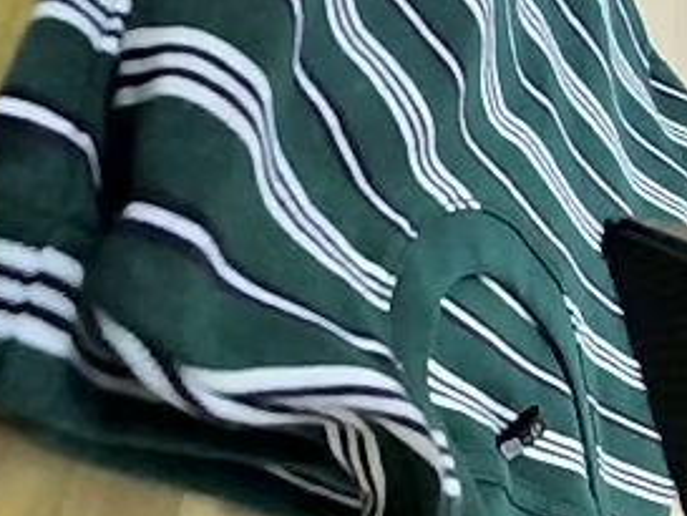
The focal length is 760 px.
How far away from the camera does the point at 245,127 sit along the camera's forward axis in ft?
0.356

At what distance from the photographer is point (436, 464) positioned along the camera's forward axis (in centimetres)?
11.5

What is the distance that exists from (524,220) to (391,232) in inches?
3.10

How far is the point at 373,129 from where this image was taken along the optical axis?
0.466 ft

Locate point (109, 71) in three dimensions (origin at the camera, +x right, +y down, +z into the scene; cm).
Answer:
(-3.4, -2.7, 10.7)

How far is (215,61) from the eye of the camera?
0.344 feet

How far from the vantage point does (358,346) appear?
11.1cm

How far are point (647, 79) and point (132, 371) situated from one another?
29.9 cm

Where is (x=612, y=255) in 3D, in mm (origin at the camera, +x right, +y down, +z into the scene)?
(32, -1, 98)

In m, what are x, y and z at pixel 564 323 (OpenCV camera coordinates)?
(0.064, 0.018, 0.238)

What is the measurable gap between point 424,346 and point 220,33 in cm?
9.1

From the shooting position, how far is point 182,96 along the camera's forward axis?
104mm

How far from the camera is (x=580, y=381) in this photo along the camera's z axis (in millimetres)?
240

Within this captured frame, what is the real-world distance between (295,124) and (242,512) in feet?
0.247

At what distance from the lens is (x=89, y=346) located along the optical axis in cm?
9.1

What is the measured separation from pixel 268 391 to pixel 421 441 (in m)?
0.027

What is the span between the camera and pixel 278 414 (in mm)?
101

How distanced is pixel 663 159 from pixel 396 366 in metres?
0.261
